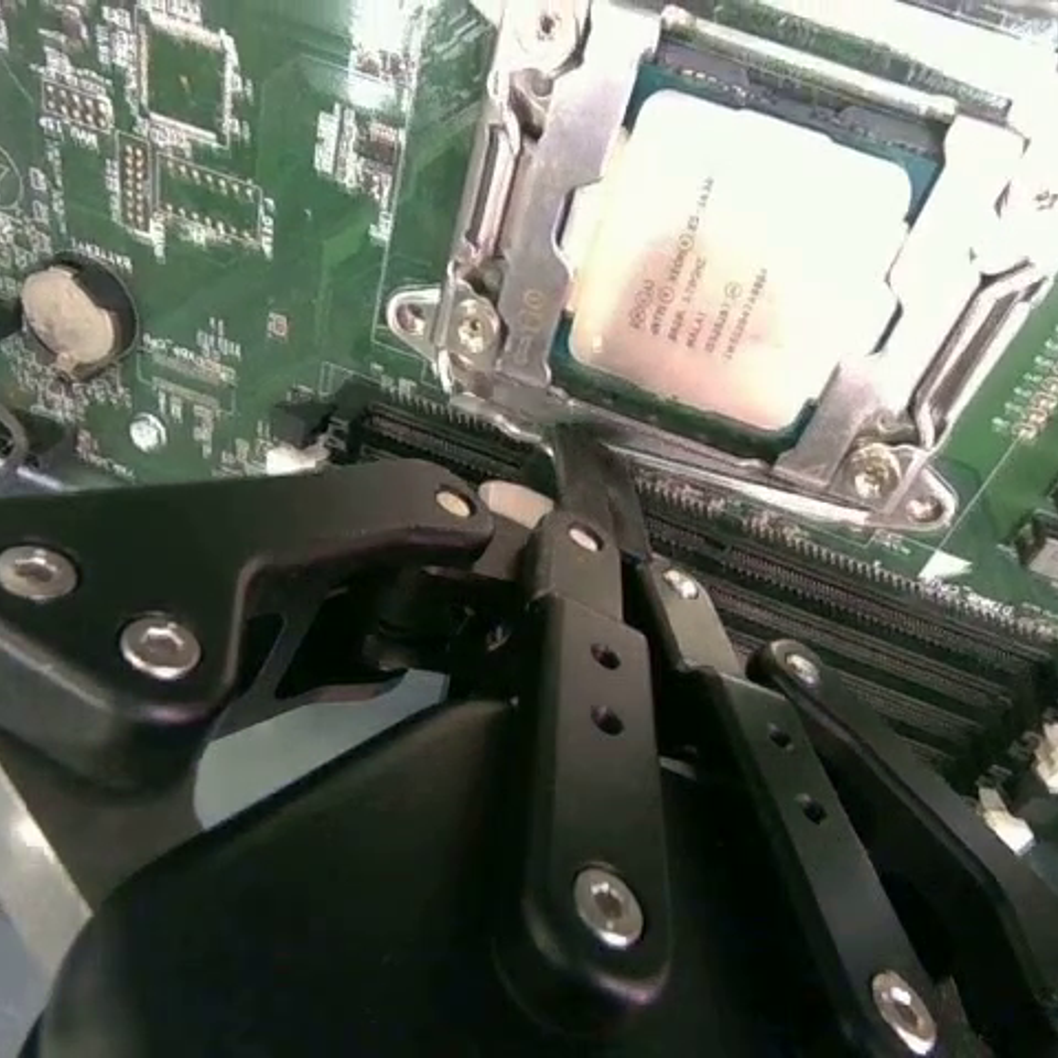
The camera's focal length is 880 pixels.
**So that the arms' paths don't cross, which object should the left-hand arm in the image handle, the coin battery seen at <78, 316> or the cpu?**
the coin battery

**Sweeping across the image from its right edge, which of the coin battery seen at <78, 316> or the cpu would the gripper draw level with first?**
the cpu

